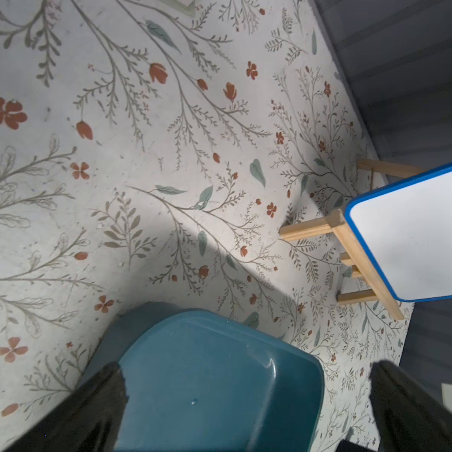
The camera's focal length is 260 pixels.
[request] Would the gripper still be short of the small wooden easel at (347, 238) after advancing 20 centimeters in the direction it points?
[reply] No.
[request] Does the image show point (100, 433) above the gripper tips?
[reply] No.
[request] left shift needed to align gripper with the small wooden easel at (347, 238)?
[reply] No.
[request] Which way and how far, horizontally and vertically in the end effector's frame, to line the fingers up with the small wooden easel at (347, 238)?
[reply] Right by 10.4 centimeters, down by 3.7 centimeters.
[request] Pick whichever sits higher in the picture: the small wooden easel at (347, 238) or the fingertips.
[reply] The small wooden easel at (347, 238).
